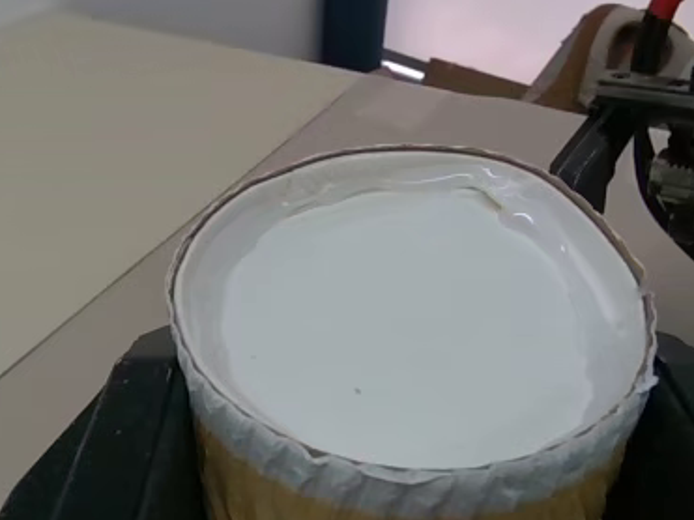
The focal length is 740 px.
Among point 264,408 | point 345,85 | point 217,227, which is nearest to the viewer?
point 264,408

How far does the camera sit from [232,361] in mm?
76

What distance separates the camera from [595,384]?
0.075 m

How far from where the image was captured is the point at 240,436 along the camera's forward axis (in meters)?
0.070

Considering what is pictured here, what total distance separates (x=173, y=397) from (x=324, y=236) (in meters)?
0.030

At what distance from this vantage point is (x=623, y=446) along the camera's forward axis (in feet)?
0.258

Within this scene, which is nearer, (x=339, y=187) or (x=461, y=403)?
(x=461, y=403)

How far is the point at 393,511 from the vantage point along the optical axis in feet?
0.210

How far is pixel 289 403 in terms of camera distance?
7.1cm

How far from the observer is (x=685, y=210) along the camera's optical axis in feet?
0.775

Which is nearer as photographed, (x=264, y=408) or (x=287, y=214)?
(x=264, y=408)

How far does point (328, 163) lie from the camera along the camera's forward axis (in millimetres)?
104

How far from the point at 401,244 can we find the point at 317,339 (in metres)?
0.021

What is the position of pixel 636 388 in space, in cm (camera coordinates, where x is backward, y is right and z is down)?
(-7.5, 2.9, 1.3)

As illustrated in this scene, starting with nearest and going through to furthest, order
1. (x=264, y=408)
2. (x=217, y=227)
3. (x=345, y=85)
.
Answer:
(x=264, y=408)
(x=217, y=227)
(x=345, y=85)

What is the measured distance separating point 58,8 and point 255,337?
923 mm

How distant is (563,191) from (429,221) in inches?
0.72

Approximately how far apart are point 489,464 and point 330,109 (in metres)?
0.655

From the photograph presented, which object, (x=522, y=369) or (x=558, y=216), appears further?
(x=558, y=216)

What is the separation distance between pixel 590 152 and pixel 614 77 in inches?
1.09

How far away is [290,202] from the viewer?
10.0cm

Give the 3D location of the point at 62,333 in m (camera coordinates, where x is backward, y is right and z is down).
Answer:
(-0.387, -0.149, 0.039)

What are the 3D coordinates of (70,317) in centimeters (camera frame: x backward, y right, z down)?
(-39.8, -14.9, 3.1)
